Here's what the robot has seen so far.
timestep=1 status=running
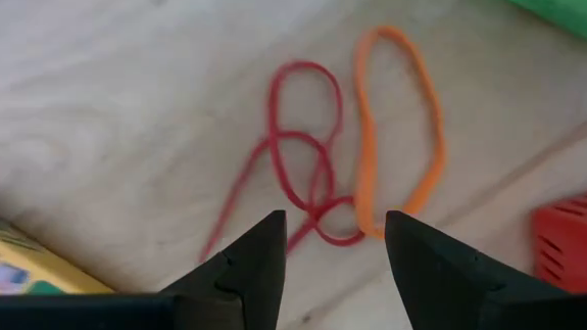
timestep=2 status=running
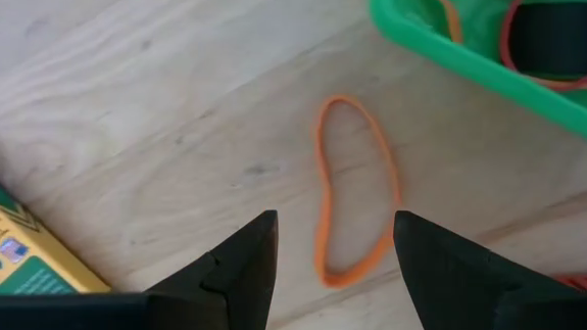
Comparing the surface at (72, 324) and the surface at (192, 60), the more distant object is the surface at (192, 60).
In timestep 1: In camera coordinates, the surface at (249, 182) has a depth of 4.8 inches.
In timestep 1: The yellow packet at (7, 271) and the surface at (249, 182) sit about 3.2 inches from each other.
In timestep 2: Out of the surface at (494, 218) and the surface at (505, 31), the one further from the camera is the surface at (494, 218).
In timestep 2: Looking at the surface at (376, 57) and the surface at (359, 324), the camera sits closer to the surface at (376, 57).
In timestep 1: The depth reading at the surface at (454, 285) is 2.6 inches.
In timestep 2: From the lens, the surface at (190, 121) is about 5.1 inches away.
